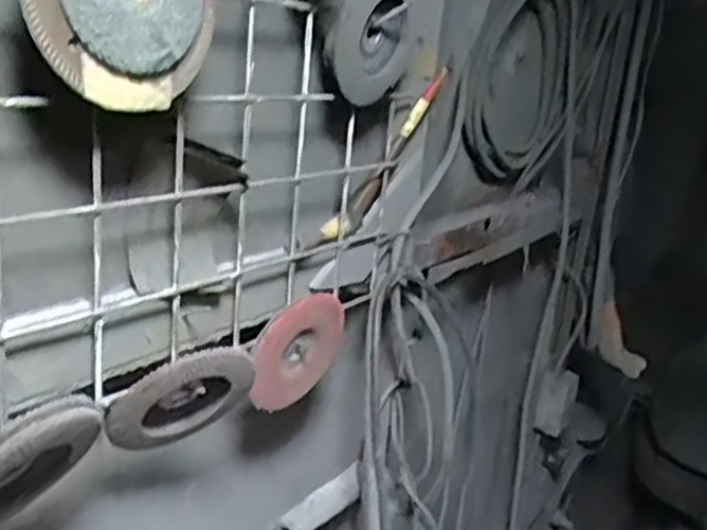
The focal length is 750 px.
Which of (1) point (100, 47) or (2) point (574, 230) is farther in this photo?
(2) point (574, 230)

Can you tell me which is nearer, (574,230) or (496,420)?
(574,230)

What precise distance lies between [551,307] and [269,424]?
0.640 m

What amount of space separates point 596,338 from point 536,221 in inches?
9.42

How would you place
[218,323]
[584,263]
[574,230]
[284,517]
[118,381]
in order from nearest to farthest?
[118,381] → [218,323] → [284,517] → [574,230] → [584,263]

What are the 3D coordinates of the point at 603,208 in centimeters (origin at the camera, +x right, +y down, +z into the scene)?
(37.4, -8.5, 112.1)

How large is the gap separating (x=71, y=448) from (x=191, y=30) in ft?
0.698

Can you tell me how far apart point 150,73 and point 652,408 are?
1.455m

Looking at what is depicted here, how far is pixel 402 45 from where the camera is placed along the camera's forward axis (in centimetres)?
52.5

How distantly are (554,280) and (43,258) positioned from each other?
0.843 m

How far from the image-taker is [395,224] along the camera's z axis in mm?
608

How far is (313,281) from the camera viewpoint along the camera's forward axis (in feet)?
1.816

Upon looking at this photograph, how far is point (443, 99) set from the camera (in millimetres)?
820

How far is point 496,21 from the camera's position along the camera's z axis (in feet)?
2.711

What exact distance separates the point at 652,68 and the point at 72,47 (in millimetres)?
982

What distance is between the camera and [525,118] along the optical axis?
96.4 cm

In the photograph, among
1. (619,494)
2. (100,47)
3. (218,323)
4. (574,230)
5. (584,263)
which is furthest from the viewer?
(619,494)

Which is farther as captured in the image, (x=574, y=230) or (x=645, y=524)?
(x=645, y=524)

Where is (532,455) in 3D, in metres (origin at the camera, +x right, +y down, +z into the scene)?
(0.295, 0.313, 1.237)

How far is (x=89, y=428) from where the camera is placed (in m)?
0.376

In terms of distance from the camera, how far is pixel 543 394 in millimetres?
1165

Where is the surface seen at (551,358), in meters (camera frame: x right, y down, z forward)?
(0.307, 0.145, 1.164)

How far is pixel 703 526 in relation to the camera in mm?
1658
